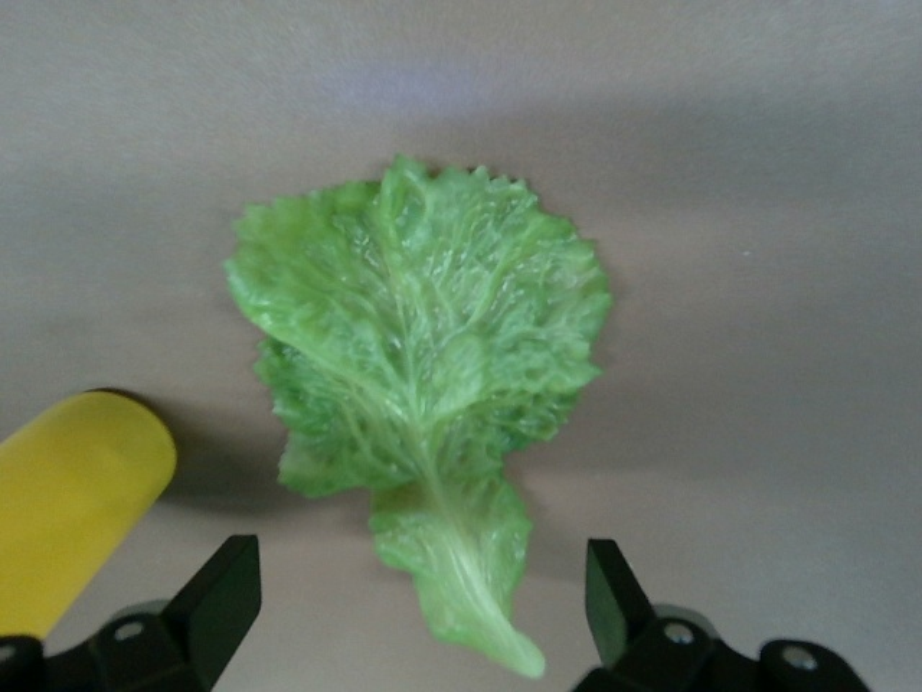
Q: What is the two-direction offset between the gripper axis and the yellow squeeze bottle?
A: 10.4 cm to the left; 2.3 cm up
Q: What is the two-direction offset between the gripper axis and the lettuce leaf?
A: 0.0 cm to the right; 7.0 cm up
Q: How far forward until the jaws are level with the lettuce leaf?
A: 1.3 cm
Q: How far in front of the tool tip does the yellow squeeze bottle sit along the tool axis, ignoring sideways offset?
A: 0.8 cm
